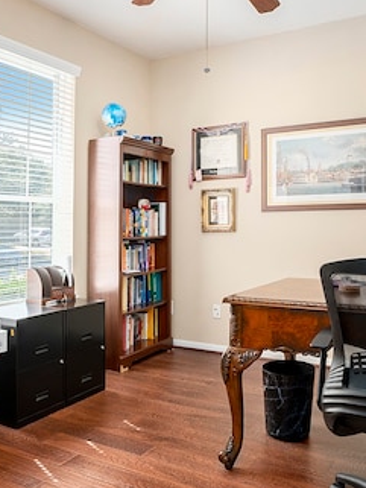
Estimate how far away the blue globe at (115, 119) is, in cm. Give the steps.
Opposite edges: (114, 102), (114, 135)
True span ≈ 28.5 cm
Span in the image = 135 − 102 = 33 px
Focal length ≈ 460 px
Depth = focal length × true span / span in the image = 460 × 28.5 / 33 = 397.3 cm
